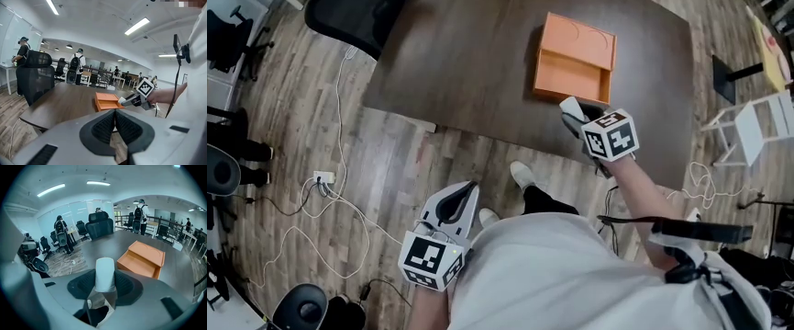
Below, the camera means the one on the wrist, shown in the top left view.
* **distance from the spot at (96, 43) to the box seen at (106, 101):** 3.33 m
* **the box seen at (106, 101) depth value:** 0.63 m
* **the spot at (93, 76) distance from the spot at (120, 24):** 3.00 m
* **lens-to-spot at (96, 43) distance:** 2.99 m
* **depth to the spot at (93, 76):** 3.52 m
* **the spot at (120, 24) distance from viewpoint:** 2.10 m
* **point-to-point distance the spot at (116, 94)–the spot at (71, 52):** 5.33 m
